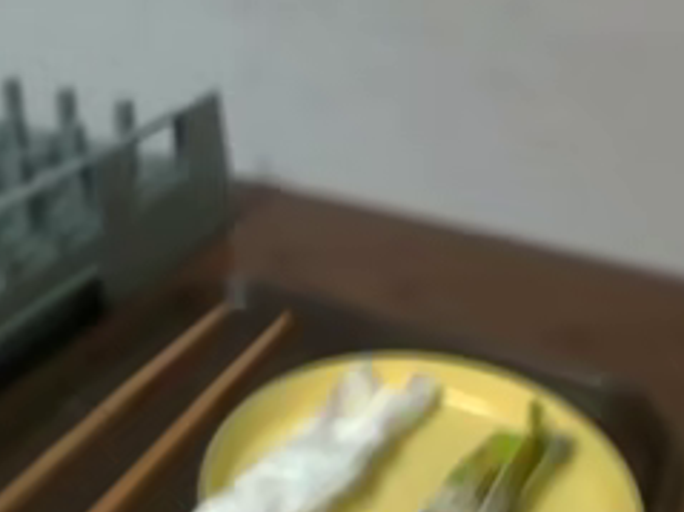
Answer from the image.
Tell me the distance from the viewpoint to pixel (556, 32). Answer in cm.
about 59.5 cm

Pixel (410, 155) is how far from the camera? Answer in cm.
about 67.6 cm

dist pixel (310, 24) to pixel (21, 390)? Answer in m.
about 0.336 m

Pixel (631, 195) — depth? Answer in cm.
about 61.6 cm

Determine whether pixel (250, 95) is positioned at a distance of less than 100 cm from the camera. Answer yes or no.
yes

